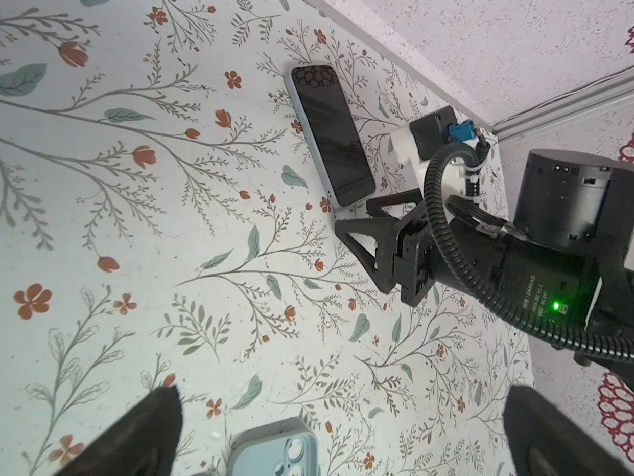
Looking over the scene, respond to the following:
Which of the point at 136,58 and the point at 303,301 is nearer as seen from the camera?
the point at 136,58

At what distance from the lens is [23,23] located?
22.3 cm

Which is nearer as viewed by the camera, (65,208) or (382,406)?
(65,208)

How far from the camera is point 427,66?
565mm

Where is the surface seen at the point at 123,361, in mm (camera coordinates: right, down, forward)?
(-121, 72, 235)

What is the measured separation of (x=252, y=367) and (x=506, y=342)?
47.2 centimetres

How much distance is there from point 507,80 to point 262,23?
19.69 inches

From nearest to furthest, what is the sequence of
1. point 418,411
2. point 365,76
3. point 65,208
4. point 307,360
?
point 65,208 → point 307,360 → point 418,411 → point 365,76

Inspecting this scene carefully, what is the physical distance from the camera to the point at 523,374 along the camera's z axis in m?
0.595

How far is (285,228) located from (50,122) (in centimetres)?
18.0

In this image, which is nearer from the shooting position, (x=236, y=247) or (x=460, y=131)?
(x=460, y=131)

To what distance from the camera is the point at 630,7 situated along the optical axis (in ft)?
1.449

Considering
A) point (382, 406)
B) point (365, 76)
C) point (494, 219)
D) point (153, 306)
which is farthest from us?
point (365, 76)

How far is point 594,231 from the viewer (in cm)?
20.0

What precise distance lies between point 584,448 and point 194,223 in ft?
0.844

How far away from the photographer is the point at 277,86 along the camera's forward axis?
34.3 centimetres

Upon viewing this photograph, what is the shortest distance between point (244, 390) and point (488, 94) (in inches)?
26.16

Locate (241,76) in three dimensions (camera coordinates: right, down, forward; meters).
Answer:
(-0.070, -0.142, 0.318)

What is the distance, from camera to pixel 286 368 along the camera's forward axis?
306 mm

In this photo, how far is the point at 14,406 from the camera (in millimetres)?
202

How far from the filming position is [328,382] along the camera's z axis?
1.085 feet

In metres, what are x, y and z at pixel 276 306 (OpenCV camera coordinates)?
(-0.034, 0.054, 0.308)

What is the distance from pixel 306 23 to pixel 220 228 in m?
0.256
